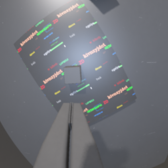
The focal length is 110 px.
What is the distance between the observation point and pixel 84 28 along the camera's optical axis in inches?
6.57

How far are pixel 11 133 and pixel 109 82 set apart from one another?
0.308 m

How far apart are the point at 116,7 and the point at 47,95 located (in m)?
0.216

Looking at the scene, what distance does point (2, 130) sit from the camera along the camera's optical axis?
1121 millimetres

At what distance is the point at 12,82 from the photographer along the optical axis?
0.686ft

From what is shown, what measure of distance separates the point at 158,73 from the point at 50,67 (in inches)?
8.67

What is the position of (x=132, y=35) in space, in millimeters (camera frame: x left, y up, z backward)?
(-92, 92, -178)

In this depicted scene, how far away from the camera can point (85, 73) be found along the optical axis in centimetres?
18.8

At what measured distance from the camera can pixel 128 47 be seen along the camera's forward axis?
18.5 centimetres

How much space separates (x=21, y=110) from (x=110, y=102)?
20.6 cm

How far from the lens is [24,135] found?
0.250m

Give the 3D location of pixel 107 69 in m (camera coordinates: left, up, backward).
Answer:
(-0.042, 0.025, -0.185)

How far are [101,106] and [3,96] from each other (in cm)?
23.7

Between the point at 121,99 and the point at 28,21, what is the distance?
0.798 ft

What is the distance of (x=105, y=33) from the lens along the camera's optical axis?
0.589ft

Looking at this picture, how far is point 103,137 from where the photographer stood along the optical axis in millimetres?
242

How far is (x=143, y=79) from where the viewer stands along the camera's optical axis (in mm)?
201

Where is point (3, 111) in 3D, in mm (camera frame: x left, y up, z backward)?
(220, -73, -232)
